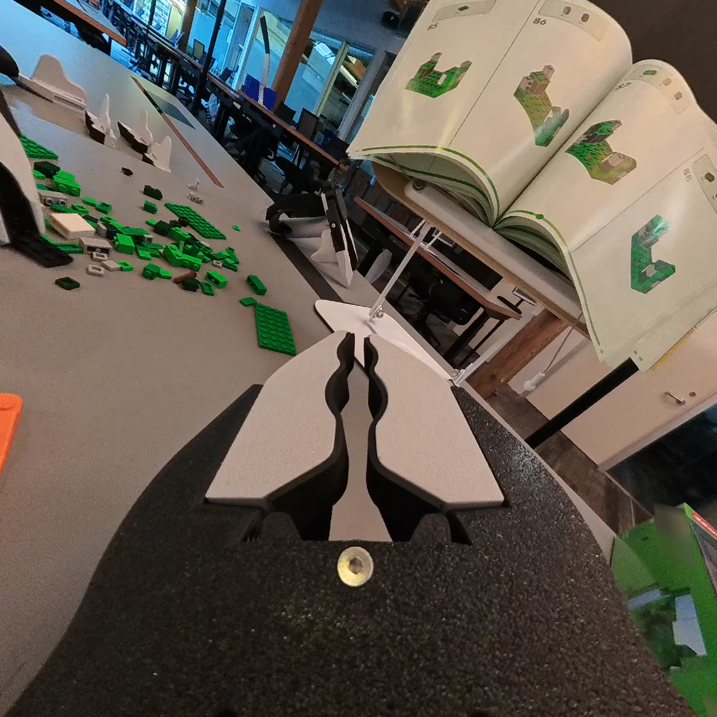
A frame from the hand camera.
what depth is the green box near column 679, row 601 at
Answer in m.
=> 0.186
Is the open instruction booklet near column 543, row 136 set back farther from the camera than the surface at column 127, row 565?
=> Yes
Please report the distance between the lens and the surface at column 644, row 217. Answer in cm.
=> 23.8
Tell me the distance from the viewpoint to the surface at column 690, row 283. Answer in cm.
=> 25.3
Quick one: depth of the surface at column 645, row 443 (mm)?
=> 2710
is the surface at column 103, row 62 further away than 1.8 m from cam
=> No
